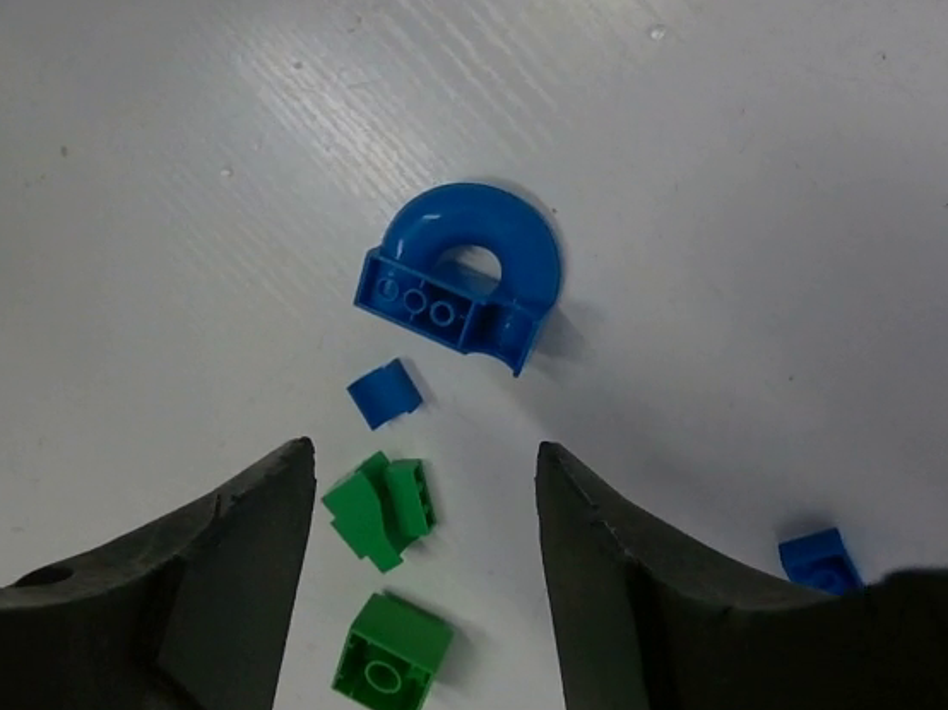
### Ranking the objects by how close they appear to the image's bottom edge, closest first, does the green brick at <396, 645> rank above the blue lego at <416, 286>?
yes

### If you rotated this photo by 180 degrees, would the blue lego at <416, 286> be the lower of the two, compared with the green brick at <396, 645>?
yes

